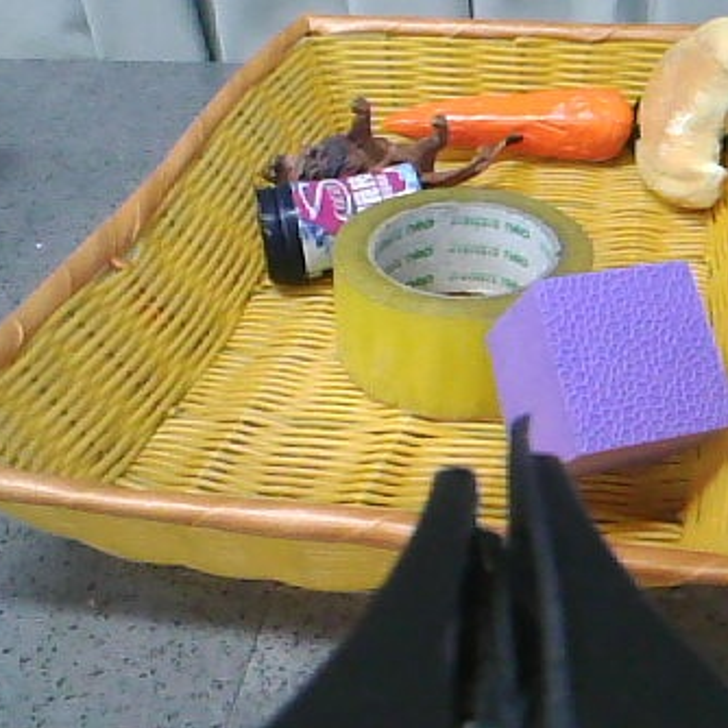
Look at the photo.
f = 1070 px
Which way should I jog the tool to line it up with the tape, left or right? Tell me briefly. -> It's left for the tape.
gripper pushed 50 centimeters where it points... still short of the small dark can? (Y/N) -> N.
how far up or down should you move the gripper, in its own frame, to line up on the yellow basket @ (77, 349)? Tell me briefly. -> It's 11.0 centimeters down.
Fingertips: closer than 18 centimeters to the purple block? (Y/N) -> N.
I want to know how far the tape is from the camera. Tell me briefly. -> It's about 41.9 centimeters away.
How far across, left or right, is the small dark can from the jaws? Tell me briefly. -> About 7.8 centimeters left, I think.
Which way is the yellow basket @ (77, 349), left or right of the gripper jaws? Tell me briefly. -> Should be left.
